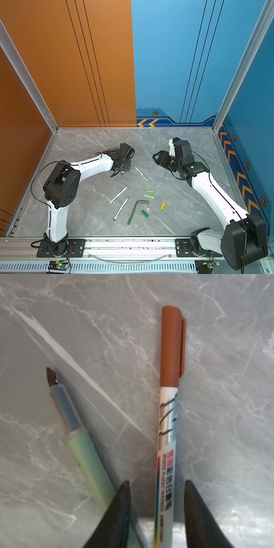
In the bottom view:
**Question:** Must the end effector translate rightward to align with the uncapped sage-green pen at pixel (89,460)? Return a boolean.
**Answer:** False

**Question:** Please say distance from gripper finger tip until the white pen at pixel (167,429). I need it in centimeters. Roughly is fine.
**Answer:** 3cm

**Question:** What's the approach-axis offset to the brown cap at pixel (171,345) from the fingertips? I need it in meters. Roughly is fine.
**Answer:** 0.03m

